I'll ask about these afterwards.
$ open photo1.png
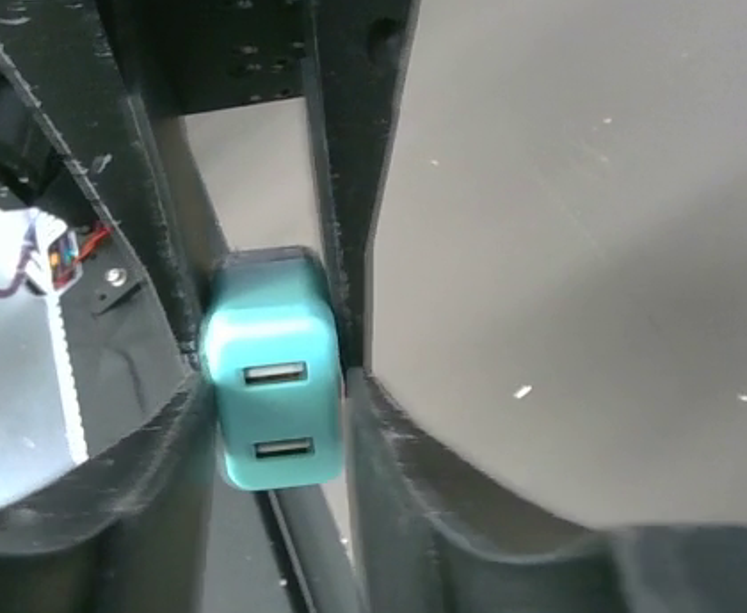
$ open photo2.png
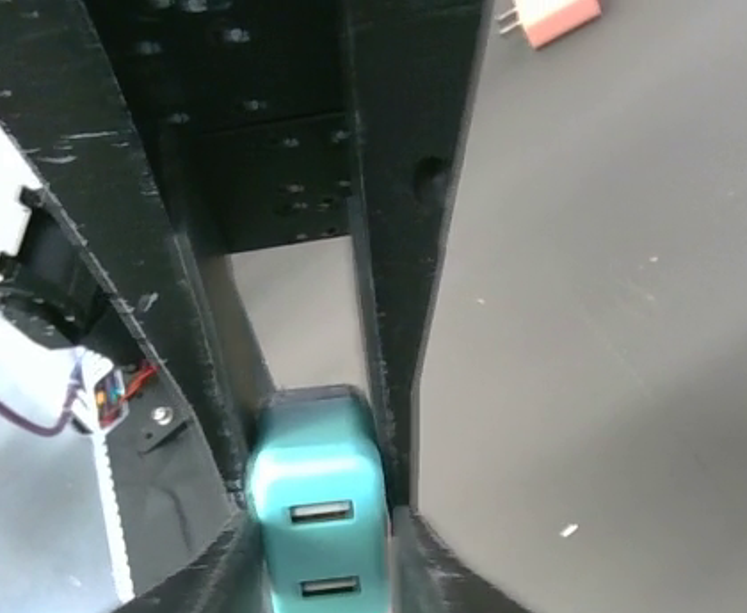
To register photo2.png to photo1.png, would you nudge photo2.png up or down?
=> Up.
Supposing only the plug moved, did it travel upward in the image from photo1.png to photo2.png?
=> No.
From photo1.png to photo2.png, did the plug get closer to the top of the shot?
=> No.
